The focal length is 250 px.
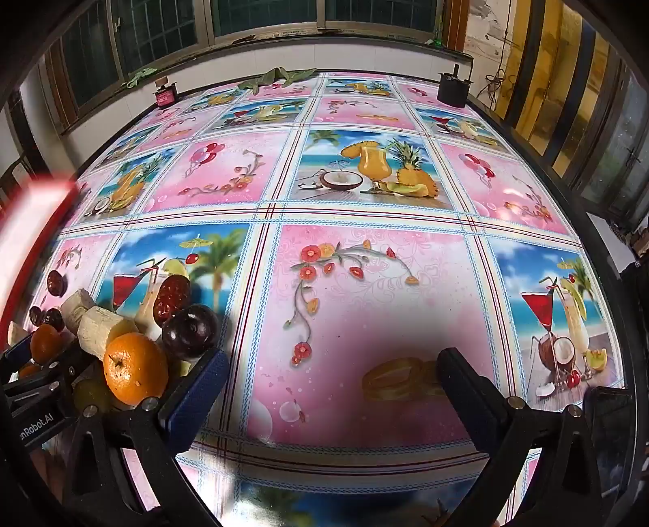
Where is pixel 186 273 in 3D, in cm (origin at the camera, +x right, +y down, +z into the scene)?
(-9.1, -0.3, 13.9)

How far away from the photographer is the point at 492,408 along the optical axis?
60 mm

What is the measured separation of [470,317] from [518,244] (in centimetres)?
8.9

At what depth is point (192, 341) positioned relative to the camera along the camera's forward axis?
0.10 meters

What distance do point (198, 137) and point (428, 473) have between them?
39.0cm

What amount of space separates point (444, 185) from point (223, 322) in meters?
0.20

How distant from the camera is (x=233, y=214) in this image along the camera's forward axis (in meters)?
0.17

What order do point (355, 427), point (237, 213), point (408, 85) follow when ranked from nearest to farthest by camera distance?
point (355, 427) → point (237, 213) → point (408, 85)

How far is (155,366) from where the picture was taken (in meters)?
0.09

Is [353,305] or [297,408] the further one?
[353,305]

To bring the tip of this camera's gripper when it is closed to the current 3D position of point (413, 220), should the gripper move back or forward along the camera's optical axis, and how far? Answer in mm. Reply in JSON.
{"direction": "forward", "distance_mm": 33}

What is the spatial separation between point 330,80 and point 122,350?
0.55 metres

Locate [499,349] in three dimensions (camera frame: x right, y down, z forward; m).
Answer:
(0.093, 0.039, 0.112)

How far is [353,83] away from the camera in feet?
1.25

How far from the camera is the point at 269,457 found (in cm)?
8.7

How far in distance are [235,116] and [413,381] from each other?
38.2cm

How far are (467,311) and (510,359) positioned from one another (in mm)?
39

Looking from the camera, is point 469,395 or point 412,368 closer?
point 469,395

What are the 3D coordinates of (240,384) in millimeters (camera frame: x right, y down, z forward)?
(-43, 50, 105)

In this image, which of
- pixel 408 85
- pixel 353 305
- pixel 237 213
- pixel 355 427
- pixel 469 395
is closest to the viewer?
pixel 469 395

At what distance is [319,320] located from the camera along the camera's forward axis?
4.91 inches

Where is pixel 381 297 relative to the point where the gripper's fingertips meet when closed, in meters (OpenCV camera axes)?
(0.026, -0.027, 0.002)

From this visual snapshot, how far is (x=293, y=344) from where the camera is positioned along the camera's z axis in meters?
0.12

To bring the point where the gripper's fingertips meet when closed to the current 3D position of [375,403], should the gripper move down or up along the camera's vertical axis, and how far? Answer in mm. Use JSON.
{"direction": "down", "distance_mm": 20}

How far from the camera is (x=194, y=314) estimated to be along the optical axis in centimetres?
10.4

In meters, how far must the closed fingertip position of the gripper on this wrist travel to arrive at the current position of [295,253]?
0.06

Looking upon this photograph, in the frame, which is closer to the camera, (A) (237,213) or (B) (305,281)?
(B) (305,281)
